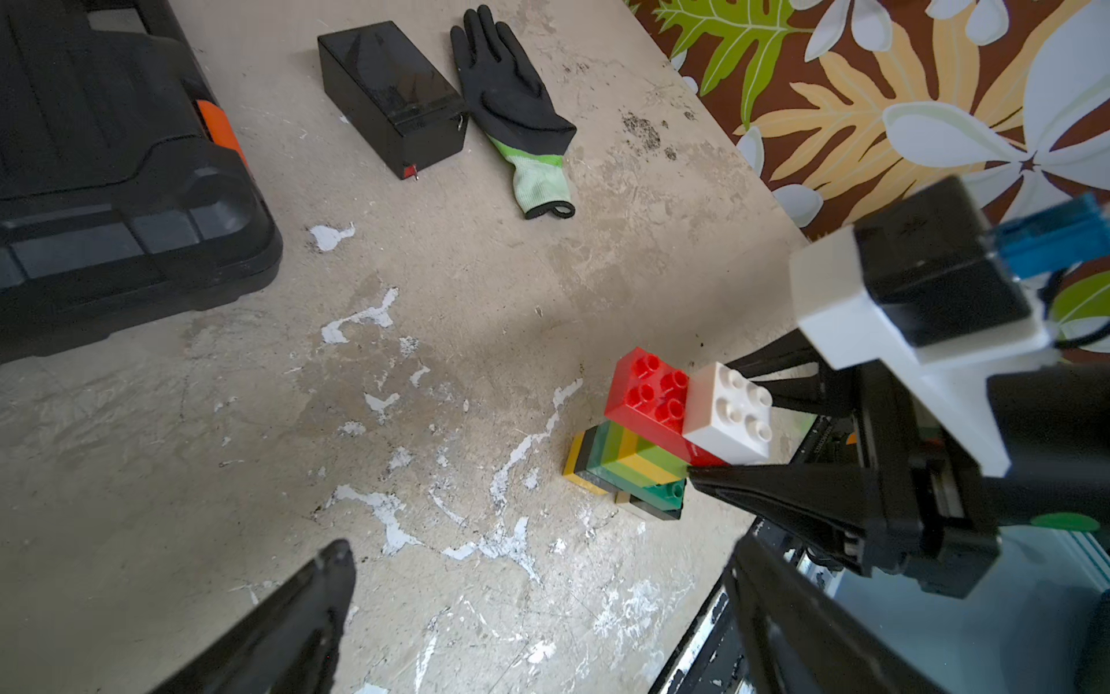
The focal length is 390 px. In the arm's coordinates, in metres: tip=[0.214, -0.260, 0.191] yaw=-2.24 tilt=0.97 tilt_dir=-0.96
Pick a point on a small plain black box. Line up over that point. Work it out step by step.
Small plain black box: at (395, 97)
Spot straight below the gripper: (443, 546)
Gap right in the image ~ -0.075 m
Gap up in the image ~ 0.290 m
Image right, in the arm's axes = (cos(yaw), sin(yaw)) = (cos(-2.24), sin(-2.24)) = (-0.620, -0.784)
Image up, in the arm's axes = (-sin(yaw), cos(yaw)) = (0.784, -0.620)
Move = gap right * image right + gap up * image up = -0.075 * (-0.620, -0.784) + 0.290 * (0.784, -0.620) = (0.274, -0.121) m
Target = tip + move = (0.214, -0.260) + (0.274, -0.121) = (0.488, -0.381) m
Distance to move = sqrt(0.274**2 + (-0.121)**2) = 0.300 m
Lined up before moving (within 0.02 m)? 0.300 >= 0.02, so no
